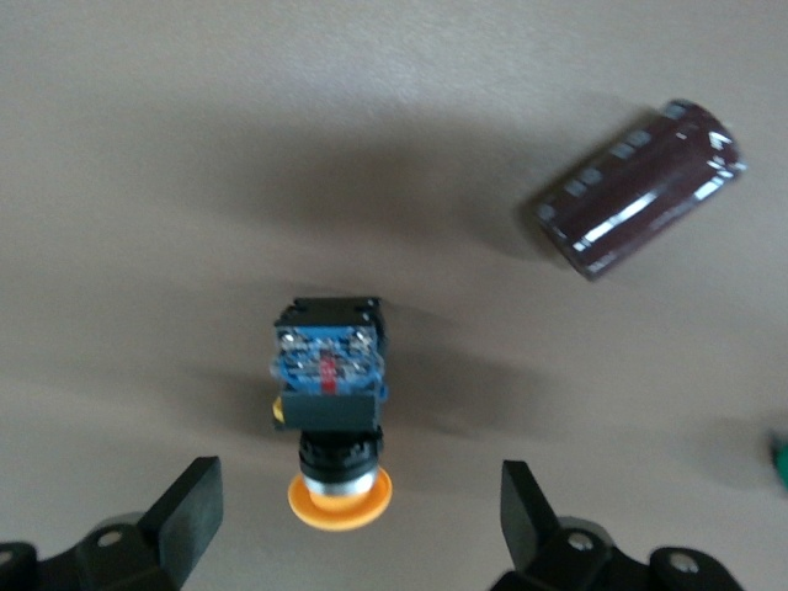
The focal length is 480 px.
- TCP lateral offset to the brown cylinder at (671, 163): 88 millimeters to the right.
